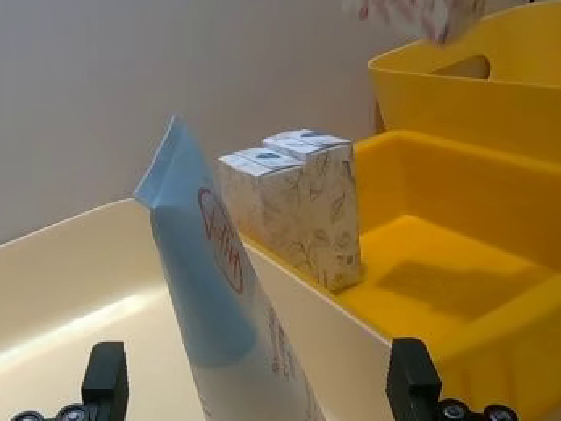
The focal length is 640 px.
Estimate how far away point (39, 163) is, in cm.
44.9
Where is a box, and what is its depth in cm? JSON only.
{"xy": [329, 220], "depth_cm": 40.2}
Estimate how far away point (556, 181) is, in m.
0.357
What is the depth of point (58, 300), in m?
0.470
